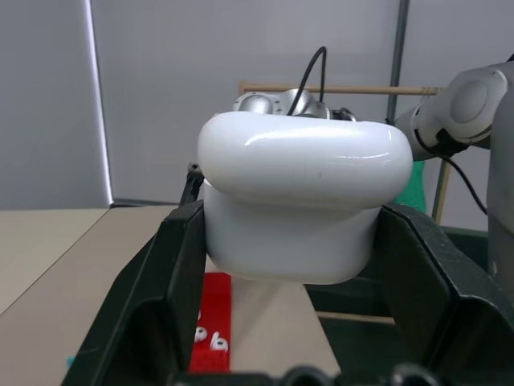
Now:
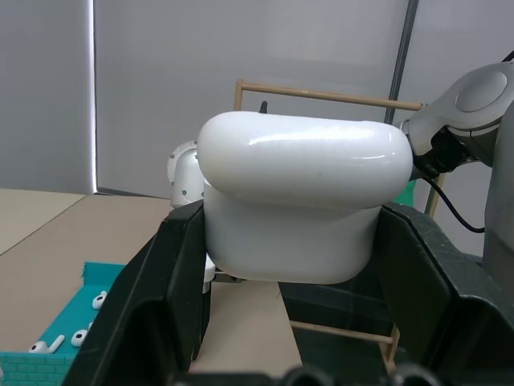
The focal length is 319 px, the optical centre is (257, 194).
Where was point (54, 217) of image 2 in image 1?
[80, 235]
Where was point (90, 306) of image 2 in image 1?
hidden
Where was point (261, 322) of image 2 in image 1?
[287, 318]
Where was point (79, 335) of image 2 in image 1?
hidden
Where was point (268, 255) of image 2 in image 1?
moved
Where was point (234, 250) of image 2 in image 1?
moved
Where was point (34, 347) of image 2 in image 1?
hidden
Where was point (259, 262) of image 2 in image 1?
moved
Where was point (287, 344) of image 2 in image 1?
[313, 337]
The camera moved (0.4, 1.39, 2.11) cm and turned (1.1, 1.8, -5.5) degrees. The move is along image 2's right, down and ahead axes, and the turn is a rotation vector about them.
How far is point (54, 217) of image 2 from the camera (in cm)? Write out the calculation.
Same point in image 1: (80, 235)
Lens distortion: small
Without the rotation = (80, 235) rotated by (-1.1, -1.8, 5.5) degrees = (63, 224)
Parallax in x = 63 - 54 = 9 px, too small to triangulate
Depth ≈ 54.0 cm
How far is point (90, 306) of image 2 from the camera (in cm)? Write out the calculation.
Same point in image 1: hidden, so can't triangulate
Depth ≈ 33.1 cm
